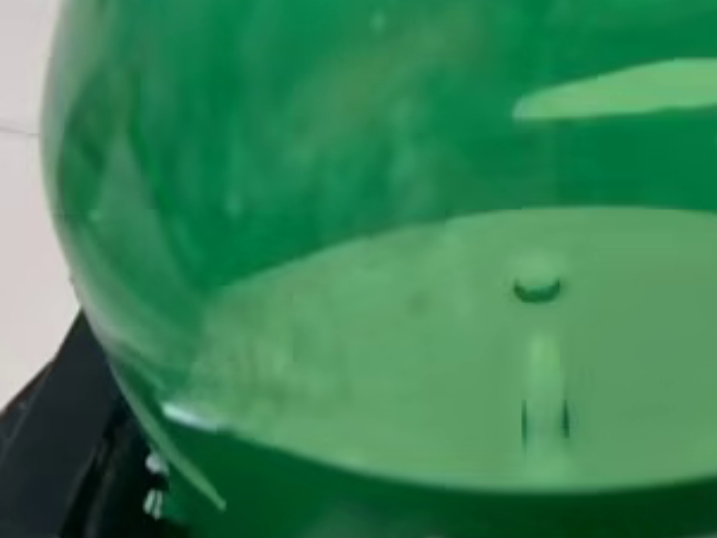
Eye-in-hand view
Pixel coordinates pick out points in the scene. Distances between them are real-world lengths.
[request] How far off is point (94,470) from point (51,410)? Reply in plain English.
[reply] Around 0.7 centimeters, point to point.
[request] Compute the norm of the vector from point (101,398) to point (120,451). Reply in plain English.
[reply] Approximately 0.4 centimeters.
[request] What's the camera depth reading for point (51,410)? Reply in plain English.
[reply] Looks like 7.1 centimeters.
